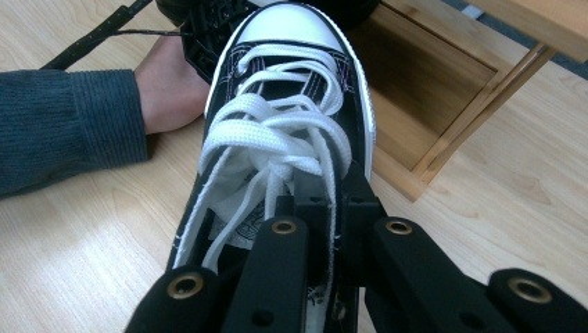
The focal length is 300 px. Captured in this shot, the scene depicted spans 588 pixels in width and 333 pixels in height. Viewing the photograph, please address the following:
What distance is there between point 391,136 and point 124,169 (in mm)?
272

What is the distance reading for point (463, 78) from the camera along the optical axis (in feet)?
1.152

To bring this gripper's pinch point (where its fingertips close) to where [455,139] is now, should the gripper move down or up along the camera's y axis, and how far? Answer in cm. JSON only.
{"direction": "up", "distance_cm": 2.9}

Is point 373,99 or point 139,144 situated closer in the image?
point 139,144

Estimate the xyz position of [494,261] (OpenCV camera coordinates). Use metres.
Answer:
(0.179, 0.085, 0.267)

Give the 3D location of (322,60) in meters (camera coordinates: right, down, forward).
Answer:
(0.014, -0.050, 0.142)

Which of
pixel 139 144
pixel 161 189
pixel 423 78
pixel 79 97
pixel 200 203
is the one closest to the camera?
pixel 200 203

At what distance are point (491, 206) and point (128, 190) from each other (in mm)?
350

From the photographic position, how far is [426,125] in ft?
1.055

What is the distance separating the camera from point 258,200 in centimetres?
11.2

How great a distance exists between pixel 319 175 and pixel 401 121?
25.7cm

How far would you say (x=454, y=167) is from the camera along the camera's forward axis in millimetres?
307

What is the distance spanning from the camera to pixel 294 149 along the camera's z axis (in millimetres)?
96

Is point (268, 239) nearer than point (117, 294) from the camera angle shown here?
Yes

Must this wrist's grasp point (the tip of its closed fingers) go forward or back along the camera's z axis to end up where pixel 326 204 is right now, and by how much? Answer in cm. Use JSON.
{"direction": "back", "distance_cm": 2.9}

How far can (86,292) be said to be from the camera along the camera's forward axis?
0.810 feet

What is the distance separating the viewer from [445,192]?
0.295 m

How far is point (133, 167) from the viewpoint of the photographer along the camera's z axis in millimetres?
297

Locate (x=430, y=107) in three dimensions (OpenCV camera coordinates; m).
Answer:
(0.151, -0.065, 0.332)

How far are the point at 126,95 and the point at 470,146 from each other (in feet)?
1.101

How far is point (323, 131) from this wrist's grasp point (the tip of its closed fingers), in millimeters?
23

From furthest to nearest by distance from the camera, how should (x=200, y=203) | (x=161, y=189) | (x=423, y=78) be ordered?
(x=423, y=78)
(x=161, y=189)
(x=200, y=203)

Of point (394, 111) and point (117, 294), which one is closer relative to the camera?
point (117, 294)

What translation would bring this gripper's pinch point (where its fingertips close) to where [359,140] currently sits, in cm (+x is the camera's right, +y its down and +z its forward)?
(2.2, -1.8, 2.7)

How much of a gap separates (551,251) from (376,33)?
0.298 m

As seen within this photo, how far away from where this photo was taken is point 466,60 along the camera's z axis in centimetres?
36.3
